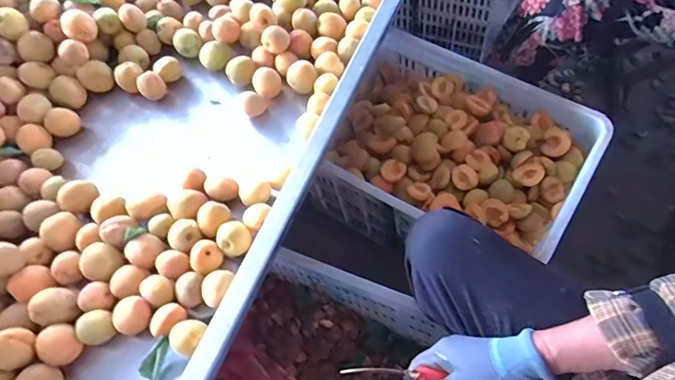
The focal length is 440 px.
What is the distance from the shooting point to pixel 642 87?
3.852 ft

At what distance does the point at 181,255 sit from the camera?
56.5 cm

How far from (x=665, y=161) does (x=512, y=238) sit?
0.685 m

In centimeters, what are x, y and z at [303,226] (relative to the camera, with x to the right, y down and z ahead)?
(-7.8, 8.8, 105.3)

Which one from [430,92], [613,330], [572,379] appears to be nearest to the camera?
[613,330]

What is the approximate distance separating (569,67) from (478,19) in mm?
351

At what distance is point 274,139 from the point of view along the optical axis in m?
0.718

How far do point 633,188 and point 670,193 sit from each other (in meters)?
0.094

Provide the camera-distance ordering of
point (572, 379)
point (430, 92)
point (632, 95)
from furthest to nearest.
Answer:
point (632, 95) > point (430, 92) > point (572, 379)

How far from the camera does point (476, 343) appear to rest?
452 mm

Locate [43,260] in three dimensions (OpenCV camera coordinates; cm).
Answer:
(-37.4, 9.2, 60.0)

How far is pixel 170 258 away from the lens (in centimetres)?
56.1

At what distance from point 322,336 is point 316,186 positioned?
311 millimetres

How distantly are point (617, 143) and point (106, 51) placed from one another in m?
1.177

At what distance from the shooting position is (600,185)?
40.61 inches

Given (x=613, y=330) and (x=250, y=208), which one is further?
(x=250, y=208)

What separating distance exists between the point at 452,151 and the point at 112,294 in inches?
23.17

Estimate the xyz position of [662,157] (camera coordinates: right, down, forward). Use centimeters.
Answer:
(86.2, -8.6, 109.0)

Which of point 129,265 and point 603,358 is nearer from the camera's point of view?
point 603,358

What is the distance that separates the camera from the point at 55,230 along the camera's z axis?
23.86 inches

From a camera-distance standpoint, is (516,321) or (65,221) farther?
(65,221)

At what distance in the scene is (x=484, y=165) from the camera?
784mm

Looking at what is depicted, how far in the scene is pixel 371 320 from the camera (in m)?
0.851
